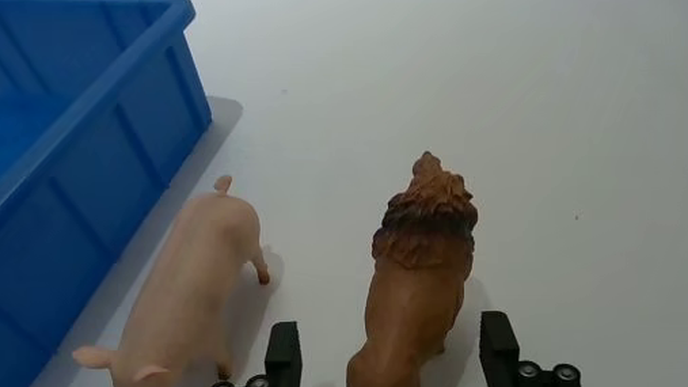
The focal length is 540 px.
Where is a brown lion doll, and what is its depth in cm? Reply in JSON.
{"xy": [413, 280], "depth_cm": 16.6}
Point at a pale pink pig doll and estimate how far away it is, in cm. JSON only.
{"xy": [187, 293], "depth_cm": 18.1}
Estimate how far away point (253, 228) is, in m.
0.21
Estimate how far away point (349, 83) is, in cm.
33.2
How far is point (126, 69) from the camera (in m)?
0.23
